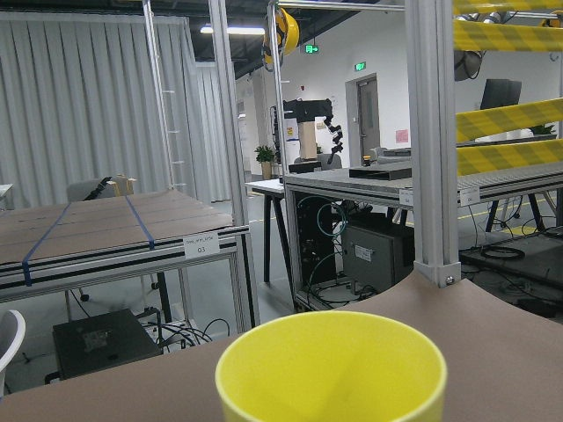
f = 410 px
In the real scene, the spot at pixel 24,403 and the spot at pixel 542,375 are separated by 357 mm, point to point.
The spot at pixel 488,352 lies at roughly 296 mm from the camera.
Looking through the camera, the spot at pixel 542,375 is about 263 mm away.
From the viewpoint, the spot at pixel 24,403 is farther than the spot at pixel 299,395 by approximately 115 mm.
The spot at pixel 299,395 lies at a distance from the spot at pixel 488,352 of about 187 mm.
